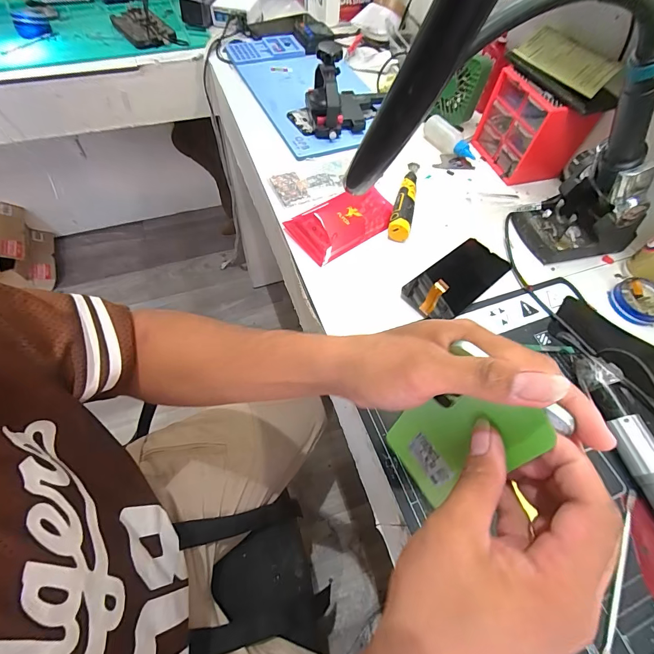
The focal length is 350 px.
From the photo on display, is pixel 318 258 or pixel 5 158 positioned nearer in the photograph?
pixel 318 258

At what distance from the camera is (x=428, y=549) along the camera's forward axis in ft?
0.569

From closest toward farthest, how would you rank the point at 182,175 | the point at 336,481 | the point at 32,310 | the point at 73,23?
the point at 32,310 < the point at 73,23 < the point at 336,481 < the point at 182,175

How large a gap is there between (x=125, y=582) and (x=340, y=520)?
0.848 meters

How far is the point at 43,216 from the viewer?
1242 millimetres

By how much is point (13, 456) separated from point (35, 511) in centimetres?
3.3

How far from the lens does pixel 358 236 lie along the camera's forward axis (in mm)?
491

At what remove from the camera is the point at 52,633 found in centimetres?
18.5

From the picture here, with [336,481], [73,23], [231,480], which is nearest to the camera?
[231,480]

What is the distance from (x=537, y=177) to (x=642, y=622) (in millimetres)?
572

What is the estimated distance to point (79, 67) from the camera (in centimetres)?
64.1

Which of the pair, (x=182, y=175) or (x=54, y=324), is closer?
(x=54, y=324)

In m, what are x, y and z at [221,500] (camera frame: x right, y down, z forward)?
(-0.146, 0.240, 0.483)

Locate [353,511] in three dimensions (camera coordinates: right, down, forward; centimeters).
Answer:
(7.8, 53.3, 101.2)

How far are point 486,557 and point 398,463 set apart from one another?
17.3 centimetres

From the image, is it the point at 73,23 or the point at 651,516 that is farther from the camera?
the point at 73,23

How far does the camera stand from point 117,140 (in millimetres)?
1156

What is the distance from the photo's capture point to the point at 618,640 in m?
0.277

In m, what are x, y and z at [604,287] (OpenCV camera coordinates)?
(0.370, -0.052, 0.467)

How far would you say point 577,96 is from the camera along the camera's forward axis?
1.534 feet

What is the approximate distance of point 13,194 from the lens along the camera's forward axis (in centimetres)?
117.1

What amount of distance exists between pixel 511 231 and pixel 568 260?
0.282ft

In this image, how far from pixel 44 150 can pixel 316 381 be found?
4.551ft
